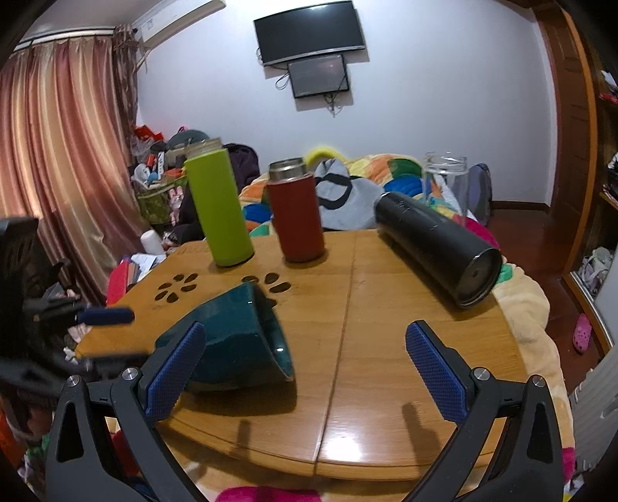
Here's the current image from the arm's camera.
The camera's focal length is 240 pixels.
If this scene were split into depth-ordered layers for compositing, would the layer for the teal cup sit below the layer for the tall green bottle seen at (209, 171)?
no
Which would a tape measure from the camera show a bigger reading for, the teal cup or the tall green bottle seen at (209, 171)?
the tall green bottle
Sorting the tall green bottle seen at (209, 171) and the teal cup by pixel row counted from the top, largest first, which ends up first in the list: the tall green bottle seen at (209, 171) or the teal cup?
the teal cup
Poking the tall green bottle seen at (209, 171) so it moves toward the image's vertical centre line: left or right side?
left
